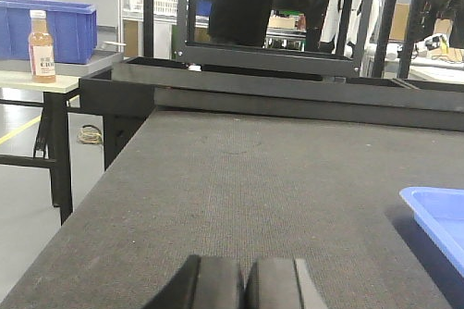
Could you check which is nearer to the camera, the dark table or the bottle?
Closer: the dark table
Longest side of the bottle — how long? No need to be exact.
close to 19 centimeters
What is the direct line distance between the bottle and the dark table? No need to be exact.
Somewhere around 83 centimeters.
